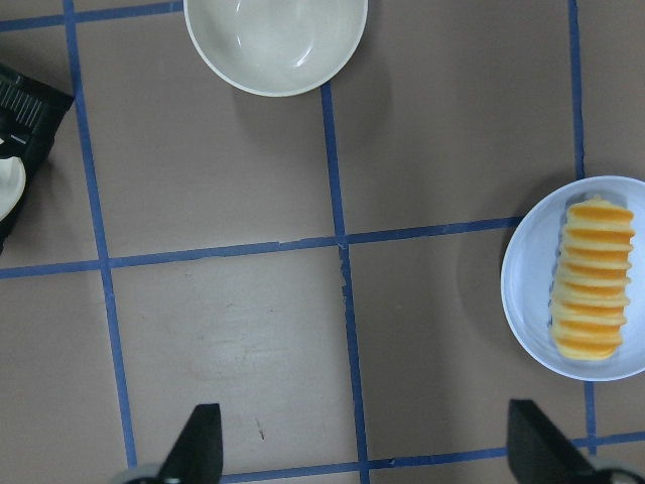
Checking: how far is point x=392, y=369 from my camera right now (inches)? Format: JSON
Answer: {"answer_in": 19.0}
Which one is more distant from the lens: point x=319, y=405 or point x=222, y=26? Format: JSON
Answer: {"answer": "point x=319, y=405"}
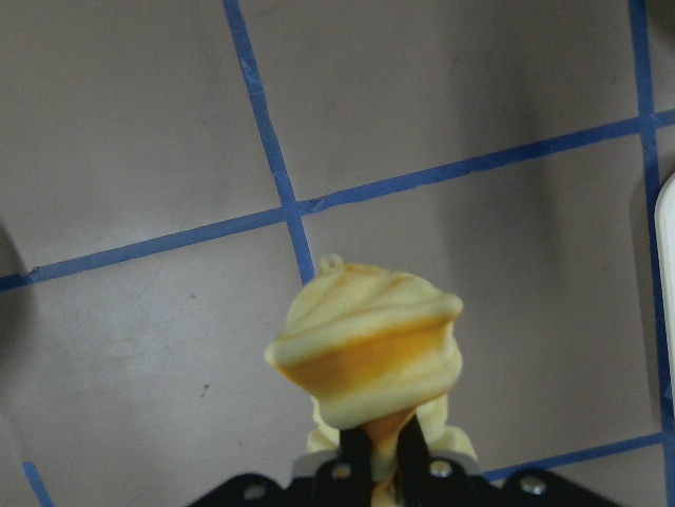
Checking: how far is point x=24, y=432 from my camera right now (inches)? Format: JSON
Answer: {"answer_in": 14.3}
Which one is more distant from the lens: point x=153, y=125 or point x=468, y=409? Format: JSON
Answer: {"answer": "point x=468, y=409"}
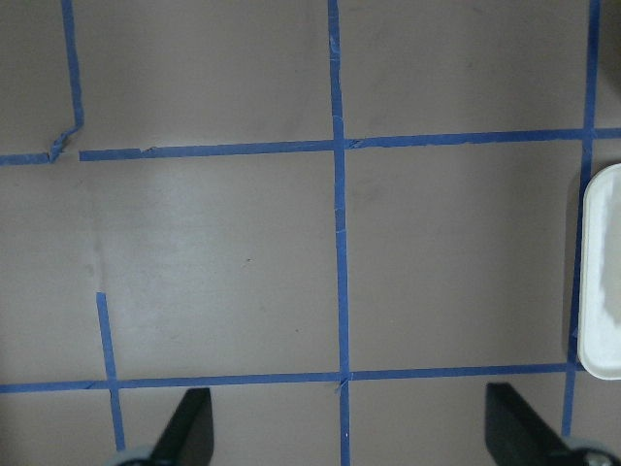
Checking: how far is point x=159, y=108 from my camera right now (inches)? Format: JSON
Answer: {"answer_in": 16.8}
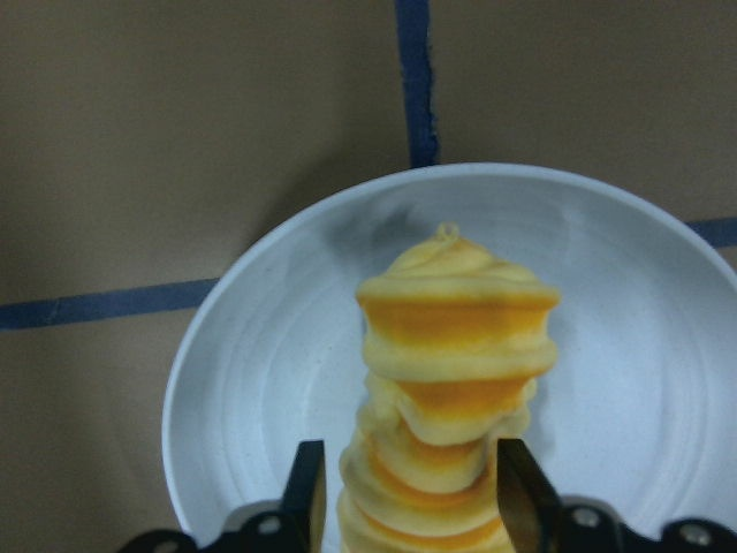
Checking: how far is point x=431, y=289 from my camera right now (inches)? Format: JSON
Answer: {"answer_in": 5.6}
